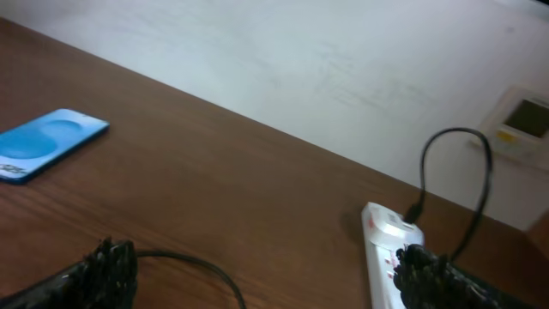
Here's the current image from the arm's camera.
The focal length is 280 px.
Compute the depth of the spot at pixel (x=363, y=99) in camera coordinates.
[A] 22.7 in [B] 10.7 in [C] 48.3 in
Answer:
A
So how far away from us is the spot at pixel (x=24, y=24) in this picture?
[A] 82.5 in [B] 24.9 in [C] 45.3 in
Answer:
B
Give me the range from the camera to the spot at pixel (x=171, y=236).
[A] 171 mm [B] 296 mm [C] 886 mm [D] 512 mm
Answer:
B
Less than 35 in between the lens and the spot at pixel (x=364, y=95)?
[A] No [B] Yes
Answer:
B
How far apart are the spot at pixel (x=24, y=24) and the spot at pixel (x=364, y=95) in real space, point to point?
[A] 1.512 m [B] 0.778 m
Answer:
B
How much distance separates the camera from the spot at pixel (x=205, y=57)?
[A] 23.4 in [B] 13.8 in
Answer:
A
